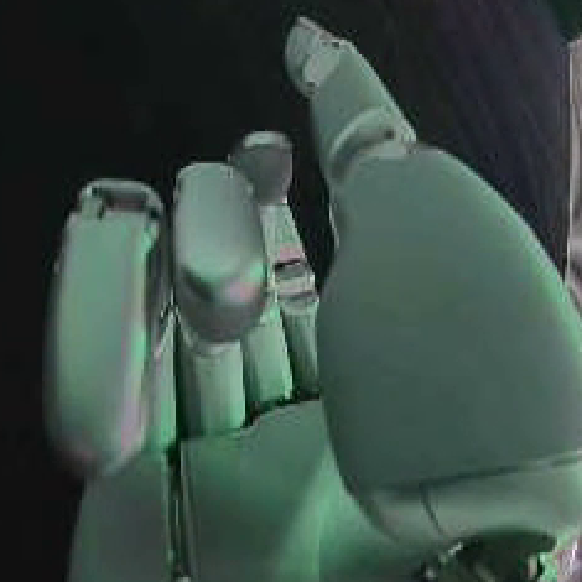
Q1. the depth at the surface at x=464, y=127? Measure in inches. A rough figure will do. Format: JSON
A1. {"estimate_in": 37}

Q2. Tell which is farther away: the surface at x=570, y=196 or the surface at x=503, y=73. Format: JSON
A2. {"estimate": "surface at x=570, y=196"}

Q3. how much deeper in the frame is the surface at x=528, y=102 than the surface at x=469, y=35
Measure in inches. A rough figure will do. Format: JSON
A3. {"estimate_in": 9}

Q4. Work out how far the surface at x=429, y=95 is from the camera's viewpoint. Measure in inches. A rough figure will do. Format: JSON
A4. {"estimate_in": 34}

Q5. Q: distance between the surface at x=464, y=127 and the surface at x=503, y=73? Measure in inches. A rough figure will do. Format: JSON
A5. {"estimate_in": 19}

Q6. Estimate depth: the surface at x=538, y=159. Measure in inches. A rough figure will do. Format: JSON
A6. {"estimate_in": 49}

